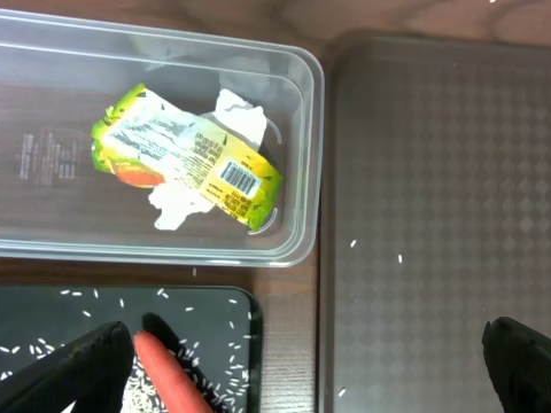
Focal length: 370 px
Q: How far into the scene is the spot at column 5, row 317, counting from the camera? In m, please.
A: 0.300 m
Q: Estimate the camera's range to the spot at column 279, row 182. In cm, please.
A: 30.5 cm
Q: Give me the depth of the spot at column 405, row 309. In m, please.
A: 0.315 m
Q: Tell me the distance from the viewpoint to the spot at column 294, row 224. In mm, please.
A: 238 mm
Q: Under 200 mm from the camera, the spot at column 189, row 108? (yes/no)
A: no
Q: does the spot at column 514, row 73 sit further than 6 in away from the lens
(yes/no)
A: yes
